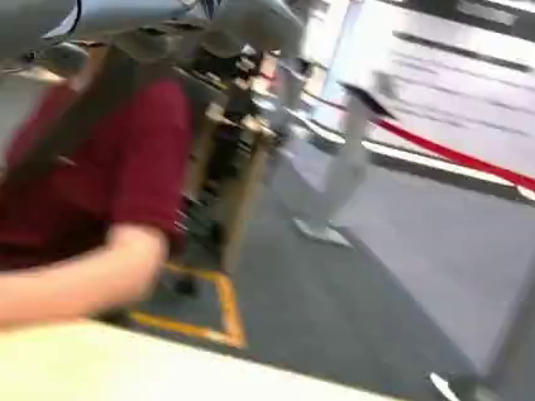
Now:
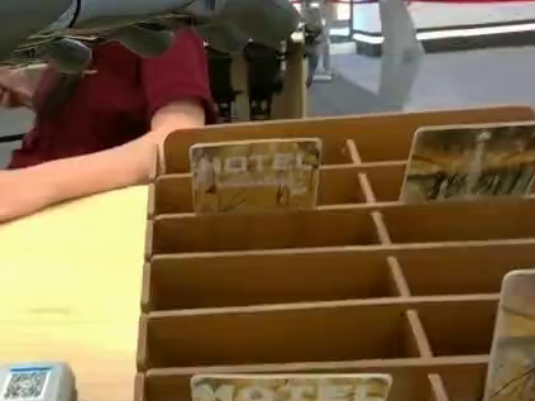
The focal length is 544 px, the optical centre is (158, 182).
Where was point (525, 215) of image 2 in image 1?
out of view
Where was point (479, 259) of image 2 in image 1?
out of view
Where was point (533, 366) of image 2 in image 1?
out of view
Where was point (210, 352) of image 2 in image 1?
out of view
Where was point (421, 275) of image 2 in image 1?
out of view
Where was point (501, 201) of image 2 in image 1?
out of view
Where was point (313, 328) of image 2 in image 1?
out of view
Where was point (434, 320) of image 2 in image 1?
out of view
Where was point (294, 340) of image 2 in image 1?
out of view
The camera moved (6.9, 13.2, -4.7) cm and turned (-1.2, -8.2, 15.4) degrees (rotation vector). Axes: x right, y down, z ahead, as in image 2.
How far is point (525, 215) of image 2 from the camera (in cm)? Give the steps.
Same point in image 1: out of view, so can't triangulate
Estimated depth ~ 21.2 cm
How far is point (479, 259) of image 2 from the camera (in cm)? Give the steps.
Same point in image 1: out of view, so can't triangulate
Estimated depth ~ 19.8 cm
